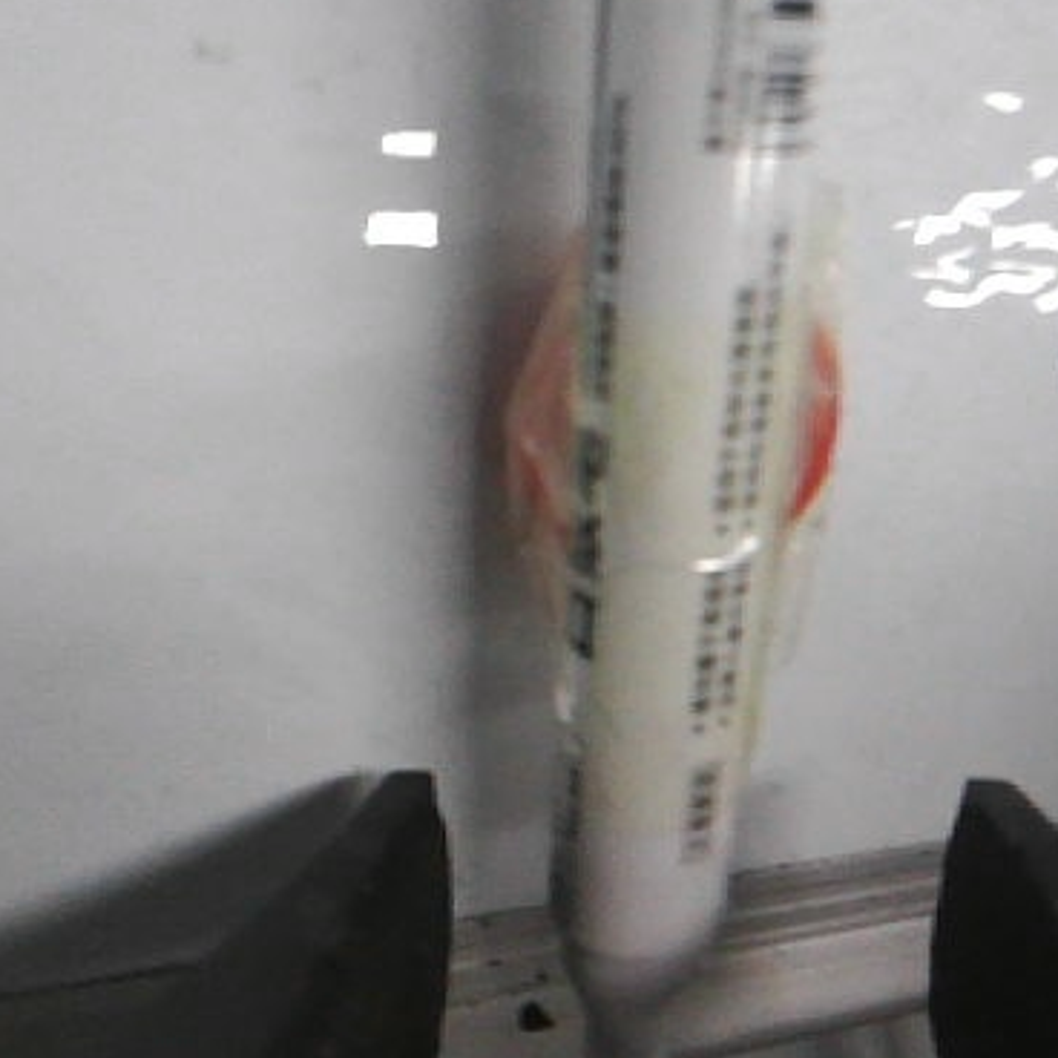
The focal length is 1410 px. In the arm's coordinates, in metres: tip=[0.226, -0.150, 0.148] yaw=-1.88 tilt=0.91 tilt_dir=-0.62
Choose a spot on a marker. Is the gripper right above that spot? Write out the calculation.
Marker: at (694, 323)
Where the gripper would land: (687, 884)
Error right in the picture ≈ -0.015 m
Error up in the picture ≈ 0.030 m
Picture right, in the arm's axes = (cos(yaw), sin(yaw)) = (cos(-1.88), sin(-1.88)) = (-0.304, -0.953)
Picture up, in the arm's axes = (-sin(yaw), cos(yaw)) = (0.953, -0.304)
Move = error right · picture right + error up · picture up = -0.015 · (-0.304, -0.953) + 0.030 · (0.953, -0.304) = (0.033, 0.005) m
Goal = tip + move = (0.226, -0.150) + (0.033, 0.005) = (0.259, -0.145) m
Distance to move = √(0.033² + 0.005²) = 0.033 m
Lined up (within 0.02 m)? 0.033 ≥ 0.02, so no
